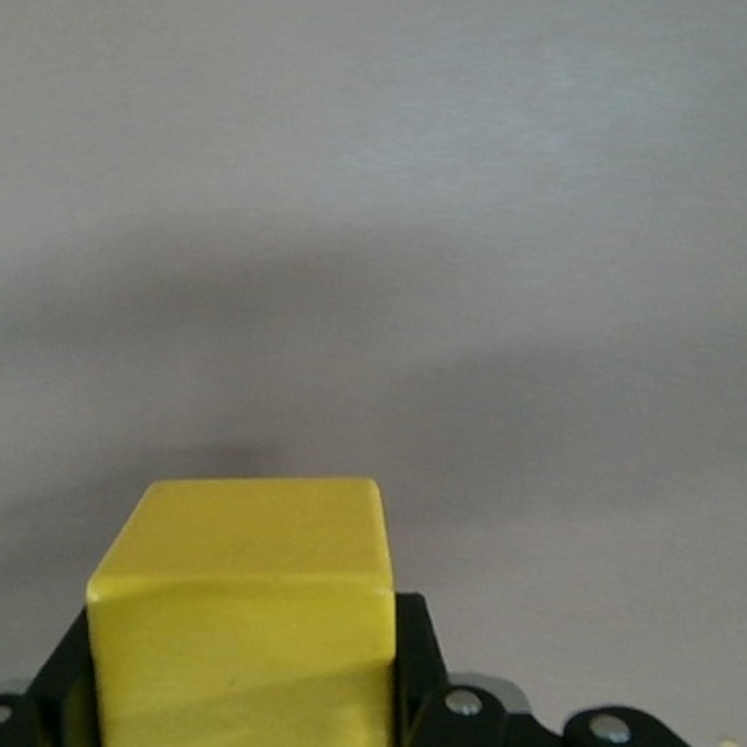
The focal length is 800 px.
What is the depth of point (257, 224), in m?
0.239
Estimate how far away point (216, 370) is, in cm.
24.6
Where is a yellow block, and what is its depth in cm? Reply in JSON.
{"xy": [241, 598], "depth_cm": 12.4}
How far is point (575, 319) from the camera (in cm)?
23.8
